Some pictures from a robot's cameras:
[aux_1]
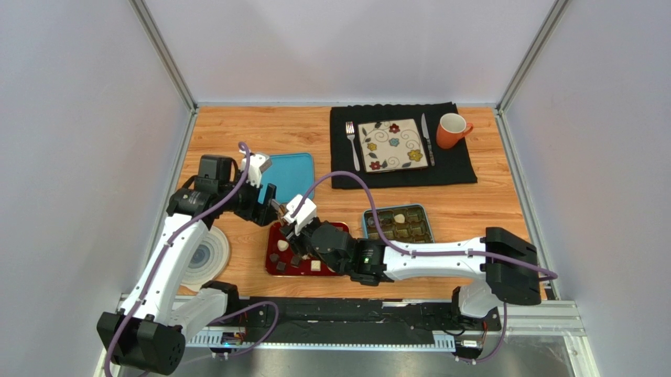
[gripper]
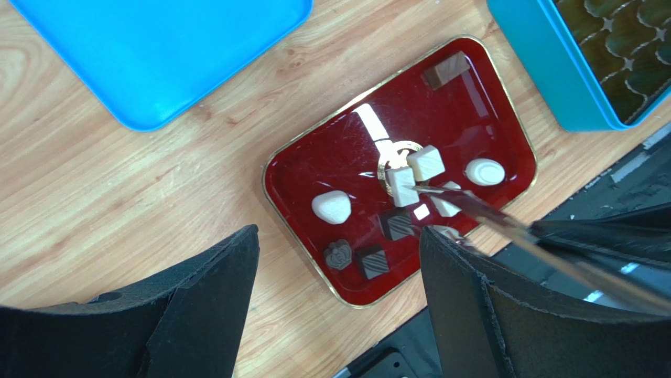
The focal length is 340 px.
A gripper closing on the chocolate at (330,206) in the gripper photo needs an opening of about 1.3 inches.
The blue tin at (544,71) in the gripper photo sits 12.8 inches from the camera.
